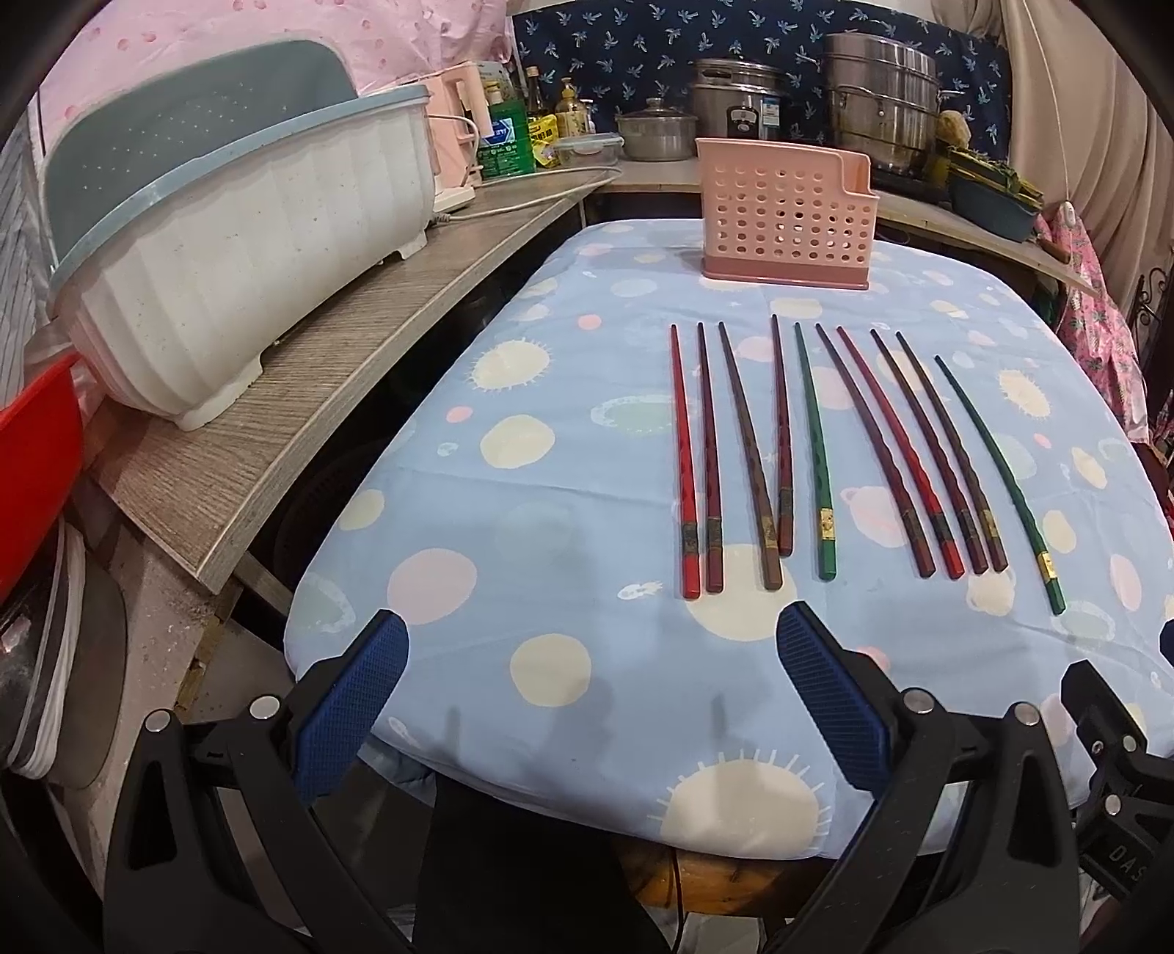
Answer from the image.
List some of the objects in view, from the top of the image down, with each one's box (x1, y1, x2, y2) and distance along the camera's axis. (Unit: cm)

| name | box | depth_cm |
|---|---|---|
| green bottle | [477, 81, 535, 179] | 67.5 |
| metal pot | [616, 98, 698, 161] | 75.3 |
| clear plastic container | [554, 133, 624, 167] | 75.0 |
| pink plastic basket | [697, 138, 878, 289] | 35.2 |
| brown chopstick | [771, 314, 794, 558] | 21.4 |
| red chopstick | [697, 322, 723, 594] | 21.1 |
| brown chopstick | [718, 322, 783, 591] | 19.7 |
| green chopstick | [794, 323, 836, 580] | 20.2 |
| red chopstick | [815, 324, 936, 578] | 17.9 |
| red chopstick | [671, 325, 701, 600] | 20.9 |
| red chopstick | [837, 326, 965, 580] | 19.1 |
| brown chopstick | [870, 329, 988, 575] | 17.9 |

